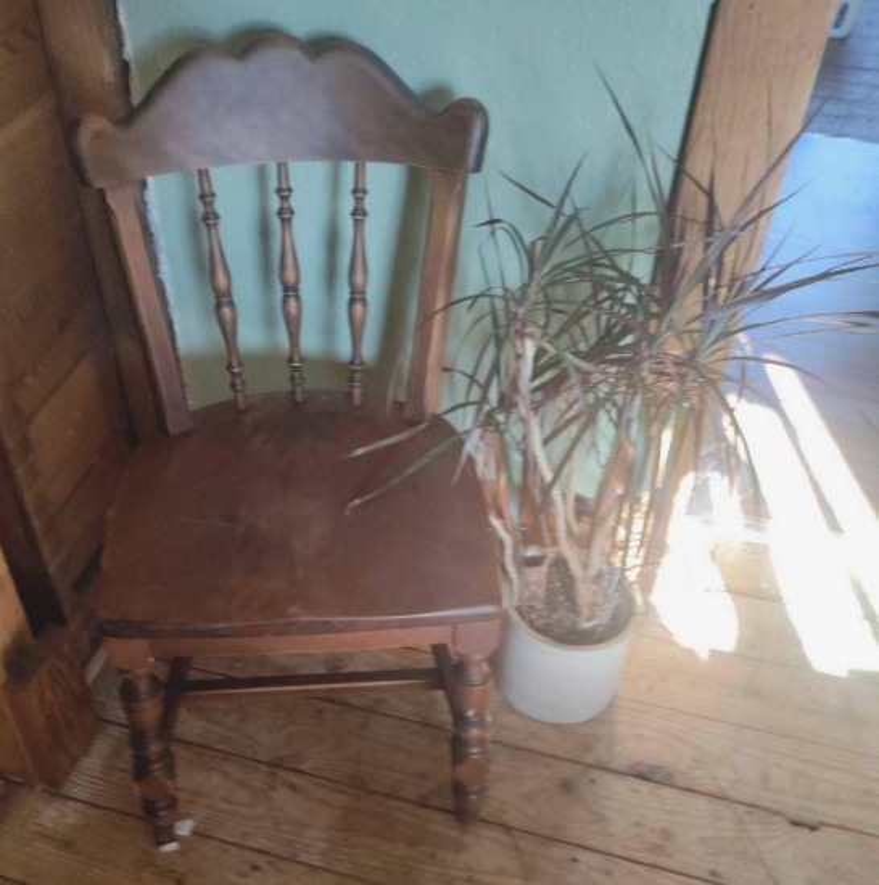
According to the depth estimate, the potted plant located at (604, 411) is 5.2 ft from the camera.
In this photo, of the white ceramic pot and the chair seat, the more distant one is the white ceramic pot.
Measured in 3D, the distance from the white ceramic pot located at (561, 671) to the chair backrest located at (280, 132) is 2.4 ft.
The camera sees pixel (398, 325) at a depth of 5.7 ft.
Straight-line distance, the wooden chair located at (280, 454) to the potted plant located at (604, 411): 1.2 ft.
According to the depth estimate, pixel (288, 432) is 5.3 ft from the camera.
